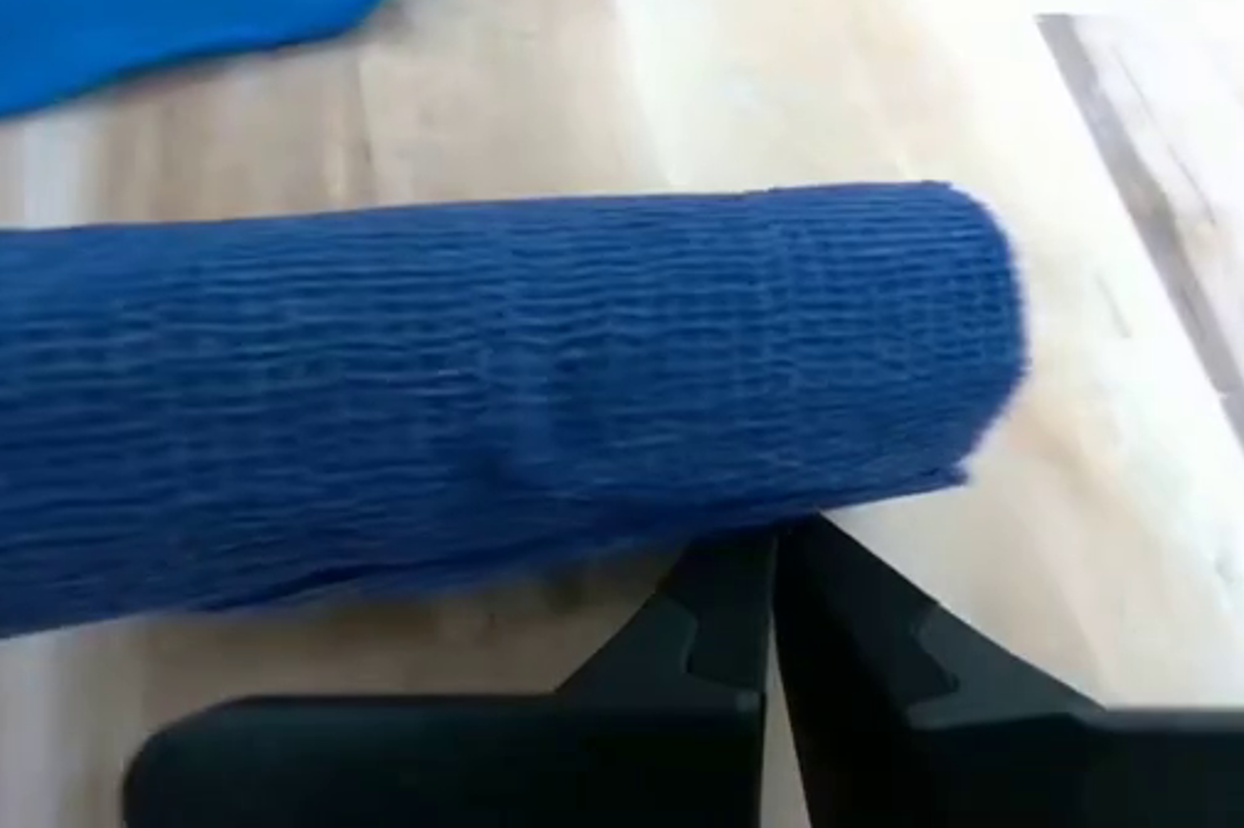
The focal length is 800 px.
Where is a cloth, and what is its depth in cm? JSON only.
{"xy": [429, 397], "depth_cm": 6.8}
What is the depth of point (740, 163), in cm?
11.7
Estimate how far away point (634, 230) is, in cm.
7.5
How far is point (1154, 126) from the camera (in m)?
0.147
